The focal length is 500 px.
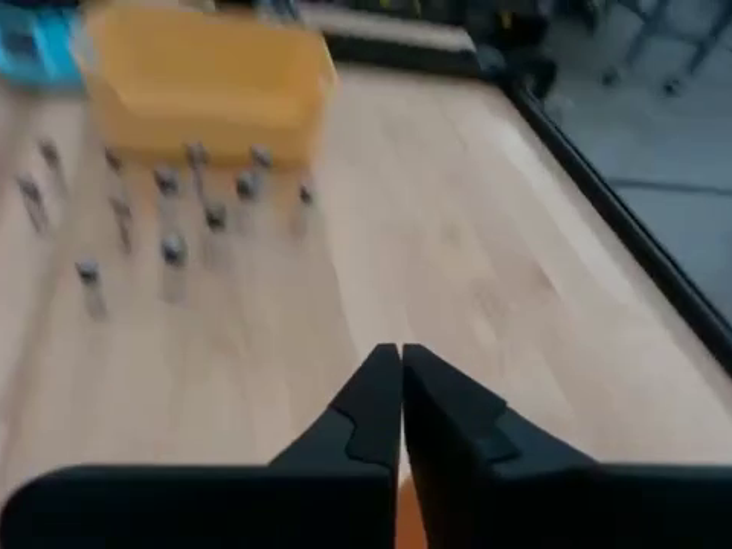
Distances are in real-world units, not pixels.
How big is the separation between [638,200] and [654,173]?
0.330 m

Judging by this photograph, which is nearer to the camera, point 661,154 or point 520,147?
point 520,147

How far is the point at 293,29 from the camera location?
18.18 inches

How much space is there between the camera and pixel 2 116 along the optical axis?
0.396 m

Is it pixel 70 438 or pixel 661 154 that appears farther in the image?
pixel 661 154

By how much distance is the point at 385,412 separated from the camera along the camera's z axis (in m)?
0.072

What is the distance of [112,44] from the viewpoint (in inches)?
16.73

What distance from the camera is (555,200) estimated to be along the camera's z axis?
509 mm

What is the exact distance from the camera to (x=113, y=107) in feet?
1.187

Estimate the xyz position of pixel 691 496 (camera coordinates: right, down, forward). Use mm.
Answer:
(23, 16, 35)

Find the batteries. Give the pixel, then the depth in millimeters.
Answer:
(168,215), 364 millimeters

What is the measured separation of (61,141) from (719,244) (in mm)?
2371

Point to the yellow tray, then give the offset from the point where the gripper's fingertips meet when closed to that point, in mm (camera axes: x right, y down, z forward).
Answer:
(205, 83), offset (-166, -207, 371)

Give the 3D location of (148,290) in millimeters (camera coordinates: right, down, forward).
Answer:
(-140, 10, 313)

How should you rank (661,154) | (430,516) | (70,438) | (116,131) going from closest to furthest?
(430,516), (70,438), (116,131), (661,154)

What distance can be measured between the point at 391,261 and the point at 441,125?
9.78 inches

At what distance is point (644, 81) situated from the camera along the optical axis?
127.82 inches

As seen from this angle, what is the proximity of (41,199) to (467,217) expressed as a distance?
0.342 meters

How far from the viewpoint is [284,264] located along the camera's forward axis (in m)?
0.359
